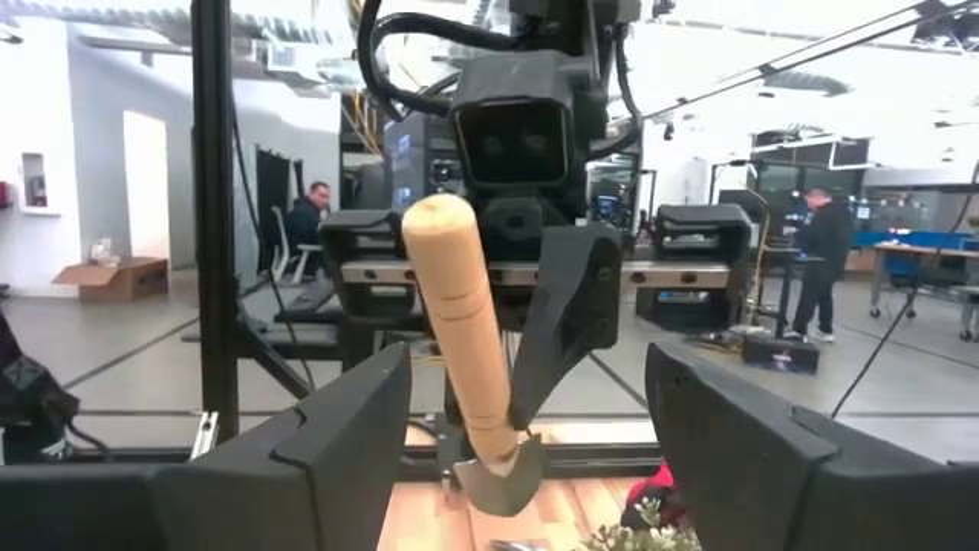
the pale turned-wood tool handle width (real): 1.5 cm
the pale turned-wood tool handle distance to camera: 10.6 cm
